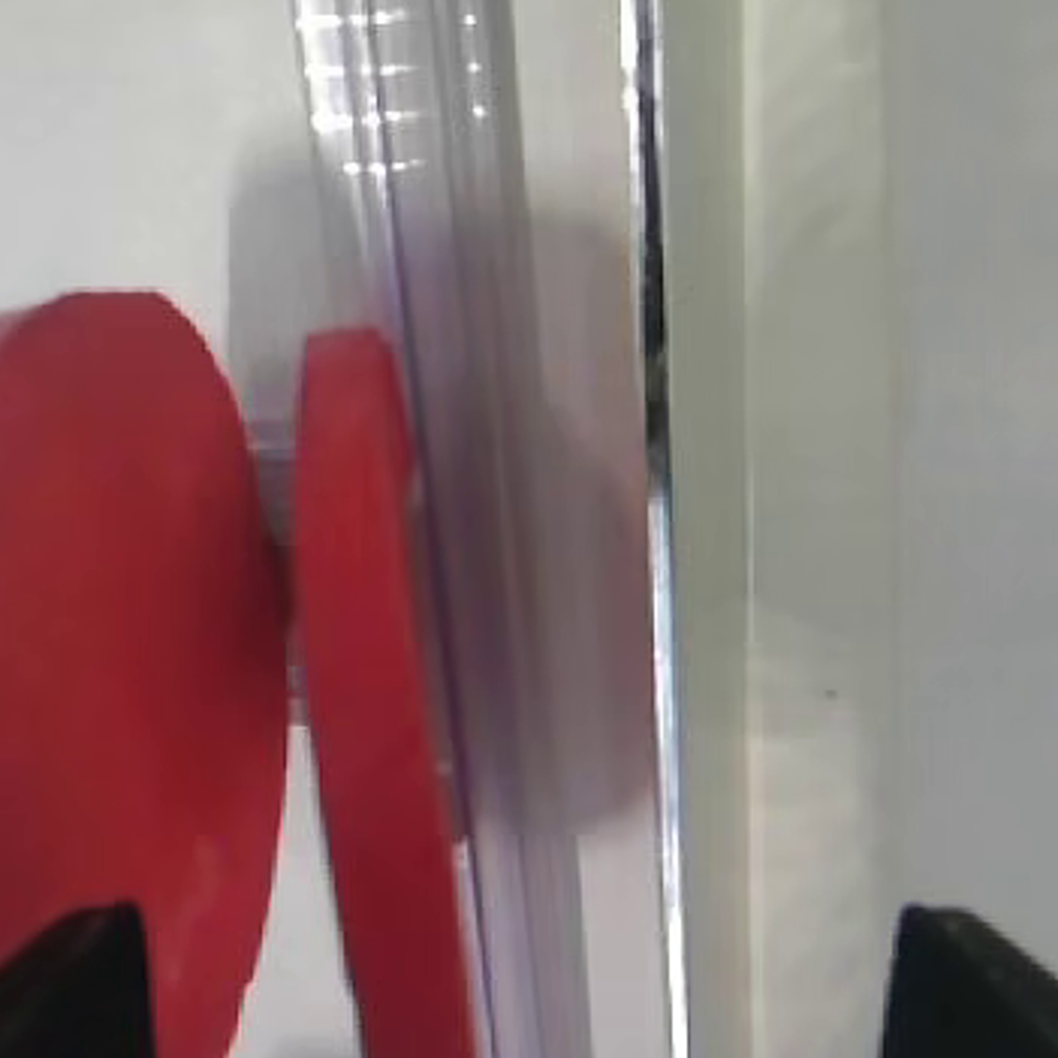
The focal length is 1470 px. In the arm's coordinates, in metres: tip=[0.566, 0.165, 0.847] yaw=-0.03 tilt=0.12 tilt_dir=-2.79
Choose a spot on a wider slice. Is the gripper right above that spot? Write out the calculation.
Wider slice: pixel (34, 721)
Spot straight below the gripper: (516, 964)
Offset right in the picture ≈ -0.036 m
Offset up in the picture ≈ 0.022 m
Picture right, in the arm's axes = (cos(yaw), sin(yaw)) = (cos(-0.03), sin(-0.03)) = (1.000, -0.030)
Picture up, in the arm's axes = (-sin(yaw), cos(yaw)) = (0.030, 1.000)
Move = offset right × picture right + offset up × picture up = -0.036 × (1.000, -0.030) + 0.022 × (0.030, 1.000) = (-0.035, 0.023) m
Goal = tip + move = (0.566, 0.165) + (-0.035, 0.023) = (0.531, 0.188) m
Length of the move = √((-0.035)² + 0.023²) = 0.042 m
Lined up (within 0.02 m)? 0.042 ≥ 0.02, so no
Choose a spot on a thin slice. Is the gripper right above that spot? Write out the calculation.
Thin slice: pixel (381, 869)
Spot straight below the gripper: (516, 964)
Offset right in the picture ≈ -0.008 m
Offset up in the picture ≈ 0.016 m
Picture right, in the arm's axes = (cos(yaw), sin(yaw)) = (cos(-0.03), sin(-0.03)) = (1.000, -0.030)
Picture up, in the arm's axes = (-sin(yaw), cos(yaw)) = (0.030, 1.000)
Move = offset right × picture right + offset up × picture up = -0.008 × (1.000, -0.030) + 0.016 × (0.030, 1.000) = (-0.008, 0.016) m
Goal = tip + move = (0.566, 0.165) + (-0.008, 0.016) = (0.558, 0.181) m
Length of the move = √((-0.008)² + 0.016²) = 0.018 m
Lined up (within 0.02 m)? 0.018 < 0.02, so yes
